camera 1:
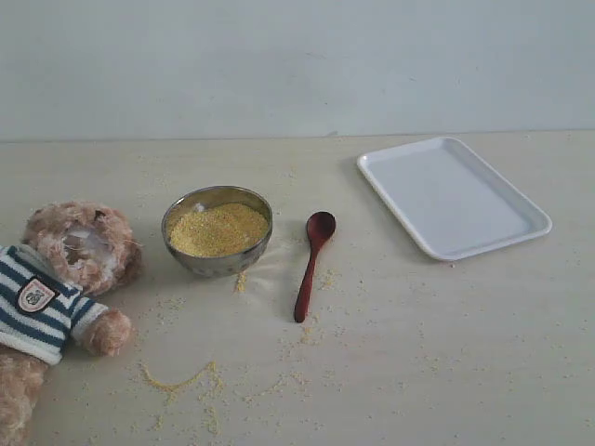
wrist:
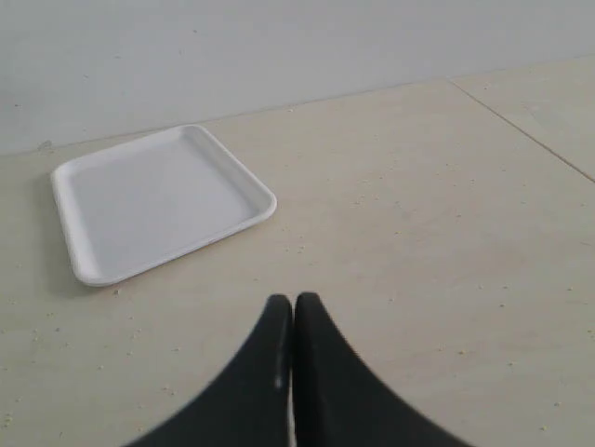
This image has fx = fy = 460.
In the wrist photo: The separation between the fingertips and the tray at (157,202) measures 41.2 cm.
